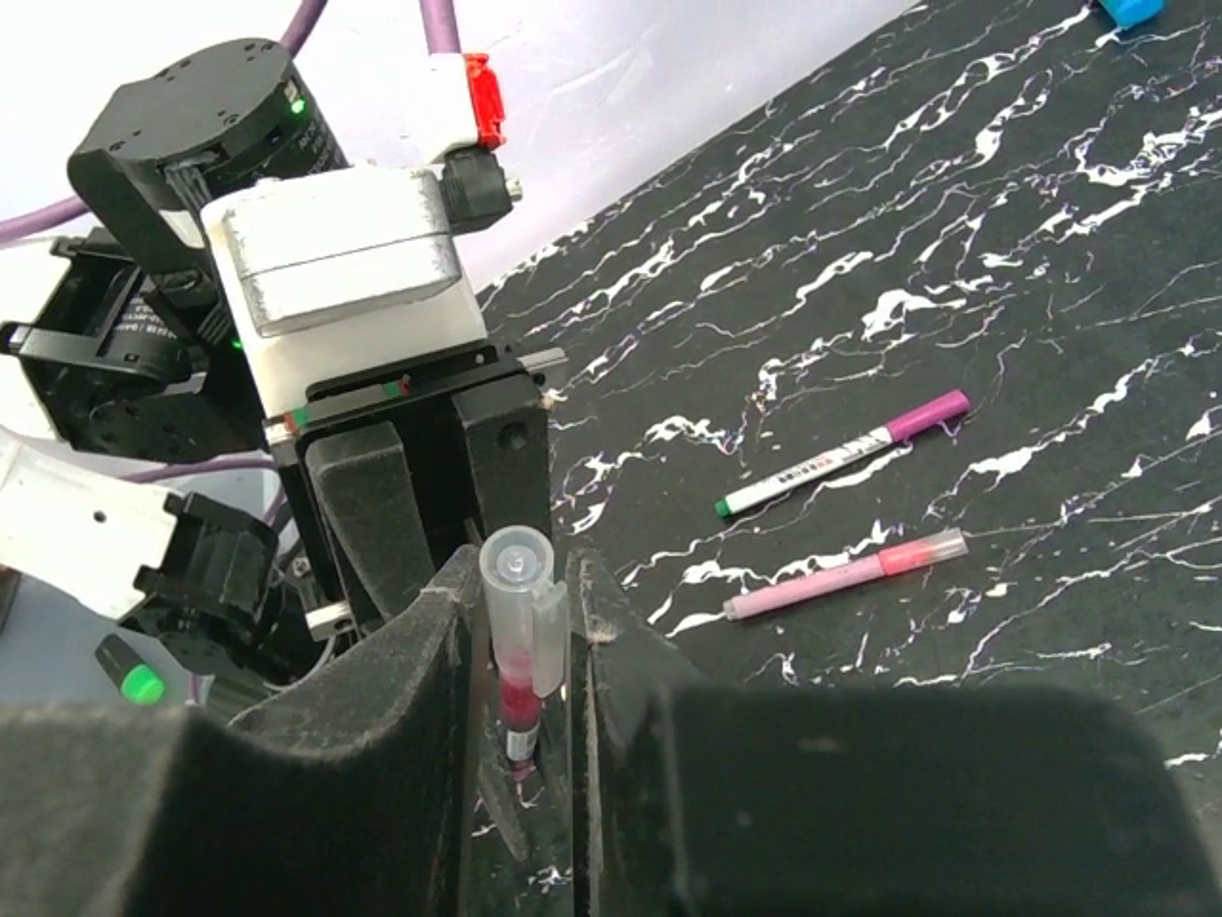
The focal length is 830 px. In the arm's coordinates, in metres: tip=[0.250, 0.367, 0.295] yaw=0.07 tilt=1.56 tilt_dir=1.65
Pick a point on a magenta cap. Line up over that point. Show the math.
Magenta cap: pixel (928, 415)
Where the gripper would land: (861, 882)
Offset right in the picture ≈ 0.087 m
Offset up in the picture ≈ 0.209 m
Picture right, in the arm's axes = (cos(yaw), sin(yaw)) = (cos(0.07), sin(0.07)) = (0.998, 0.070)
Picture up, in the arm's axes = (-sin(yaw), cos(yaw)) = (-0.070, 0.998)
Move = offset right · picture right + offset up · picture up = 0.087 · (0.998, 0.070) + 0.209 · (-0.070, 0.998) = (0.072, 0.215) m
Goal = tip + move = (0.250, 0.367) + (0.072, 0.215) = (0.322, 0.582) m
Length of the move = √(0.072² + 0.215²) = 0.227 m
Lined up to begin with (within 0.02 m)? 0.227 ≥ 0.02, so no
